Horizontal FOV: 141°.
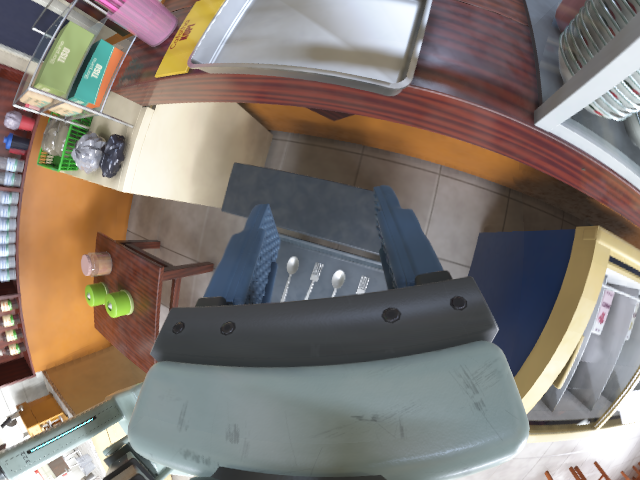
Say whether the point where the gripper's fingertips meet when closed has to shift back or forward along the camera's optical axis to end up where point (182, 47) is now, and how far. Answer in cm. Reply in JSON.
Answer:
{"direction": "forward", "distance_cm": 21.1}

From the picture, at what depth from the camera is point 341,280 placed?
77.6 centimetres

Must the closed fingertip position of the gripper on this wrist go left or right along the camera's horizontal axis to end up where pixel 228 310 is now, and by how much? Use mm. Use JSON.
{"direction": "left", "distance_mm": 29}

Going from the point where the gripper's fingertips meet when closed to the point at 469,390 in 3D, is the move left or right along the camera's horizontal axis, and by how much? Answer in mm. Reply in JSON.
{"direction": "right", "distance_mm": 27}

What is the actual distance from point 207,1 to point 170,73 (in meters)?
0.205

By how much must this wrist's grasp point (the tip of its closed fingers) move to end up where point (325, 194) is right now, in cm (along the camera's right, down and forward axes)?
(1.2, -10.7, 53.7)

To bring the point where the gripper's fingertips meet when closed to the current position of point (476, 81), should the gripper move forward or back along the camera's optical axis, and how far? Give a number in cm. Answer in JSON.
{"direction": "forward", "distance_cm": 11.0}

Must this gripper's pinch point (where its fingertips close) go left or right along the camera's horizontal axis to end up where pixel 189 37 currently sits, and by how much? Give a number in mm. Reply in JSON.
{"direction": "left", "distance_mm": 264}

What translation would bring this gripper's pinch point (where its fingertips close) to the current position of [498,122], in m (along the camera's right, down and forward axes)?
(0.249, -0.151, 0.126)

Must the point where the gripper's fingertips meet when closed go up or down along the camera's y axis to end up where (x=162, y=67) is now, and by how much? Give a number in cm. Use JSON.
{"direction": "up", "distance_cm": 33.4}

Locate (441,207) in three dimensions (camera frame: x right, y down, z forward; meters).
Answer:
(0.587, -0.157, 1.153)

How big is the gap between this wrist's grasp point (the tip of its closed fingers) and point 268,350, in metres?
0.105

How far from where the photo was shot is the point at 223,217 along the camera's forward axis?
141.4cm

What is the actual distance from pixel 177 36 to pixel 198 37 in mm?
78

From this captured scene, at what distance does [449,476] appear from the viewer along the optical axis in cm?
2.8

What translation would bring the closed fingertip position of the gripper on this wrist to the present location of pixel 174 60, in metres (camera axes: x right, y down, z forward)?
(-0.288, -0.338, 0.215)

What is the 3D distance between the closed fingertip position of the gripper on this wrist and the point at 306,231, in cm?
55.1

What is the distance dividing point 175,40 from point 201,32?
76 mm

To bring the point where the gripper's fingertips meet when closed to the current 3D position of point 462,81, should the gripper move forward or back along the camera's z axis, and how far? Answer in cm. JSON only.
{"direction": "forward", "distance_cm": 11.5}

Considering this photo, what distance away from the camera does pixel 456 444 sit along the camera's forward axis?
31 mm
